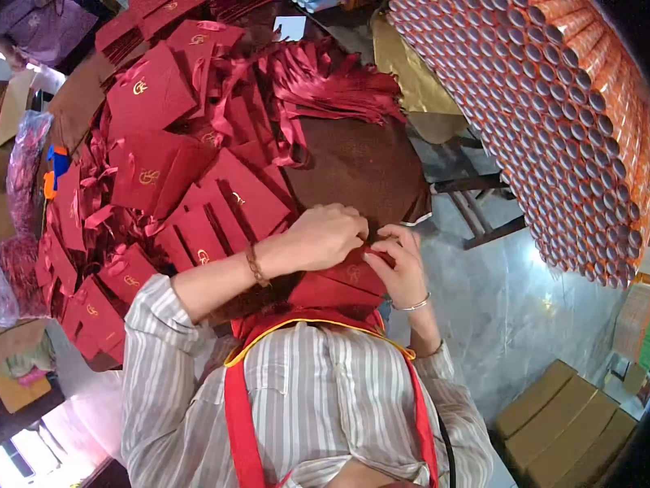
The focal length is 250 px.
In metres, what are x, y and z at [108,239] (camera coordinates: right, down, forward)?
(-0.396, -0.009, 0.332)

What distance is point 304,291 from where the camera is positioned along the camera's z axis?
1.235 feet

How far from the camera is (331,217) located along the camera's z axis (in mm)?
277

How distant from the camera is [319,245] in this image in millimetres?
264

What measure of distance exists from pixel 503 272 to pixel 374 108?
0.998 meters

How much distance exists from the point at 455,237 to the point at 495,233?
0.632 feet

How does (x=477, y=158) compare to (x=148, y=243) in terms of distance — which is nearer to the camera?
(x=148, y=243)

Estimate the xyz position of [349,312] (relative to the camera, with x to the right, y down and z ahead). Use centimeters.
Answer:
(4.2, 11.1, 39.6)

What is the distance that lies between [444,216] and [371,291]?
655mm

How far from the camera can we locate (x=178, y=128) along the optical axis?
0.278 meters

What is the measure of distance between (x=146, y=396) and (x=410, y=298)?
328mm

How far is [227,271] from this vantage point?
0.241 meters

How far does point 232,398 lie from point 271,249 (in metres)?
0.151

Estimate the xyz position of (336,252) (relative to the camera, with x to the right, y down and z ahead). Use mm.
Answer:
(13, 10, 272)

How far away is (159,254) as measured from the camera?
14.78 inches

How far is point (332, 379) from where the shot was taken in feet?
0.634

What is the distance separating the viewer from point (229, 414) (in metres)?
0.160

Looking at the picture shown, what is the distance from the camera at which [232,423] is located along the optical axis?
15.1 centimetres

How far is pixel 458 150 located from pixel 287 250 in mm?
1004
